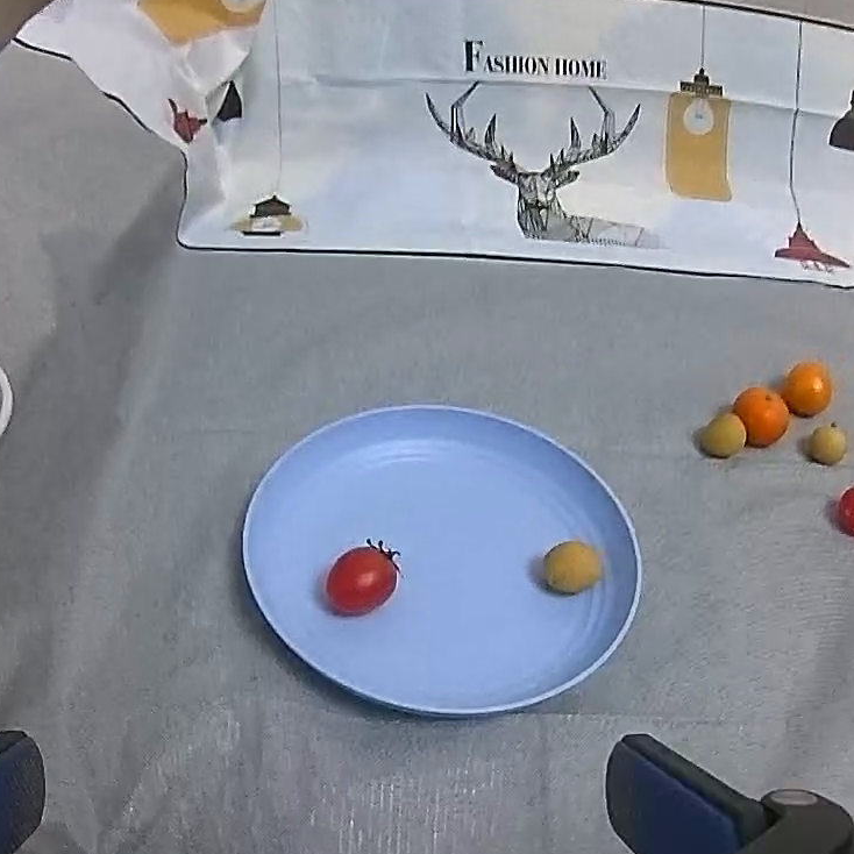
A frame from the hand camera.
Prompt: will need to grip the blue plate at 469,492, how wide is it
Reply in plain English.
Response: Width-wise, the blue plate at 469,492 comes in at 19.6 cm.

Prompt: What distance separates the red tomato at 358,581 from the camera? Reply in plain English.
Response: From the viewpoint of this photo, the red tomato at 358,581 is 40.1 cm away.

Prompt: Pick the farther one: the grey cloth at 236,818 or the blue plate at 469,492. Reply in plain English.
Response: Comparing how far the grey cloth at 236,818 and the blue plate at 469,492 are from the camera, the farther is the blue plate.

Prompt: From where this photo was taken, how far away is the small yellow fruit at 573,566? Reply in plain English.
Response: Relative to the camera, the small yellow fruit at 573,566 sits at a depth of 41.1 cm.

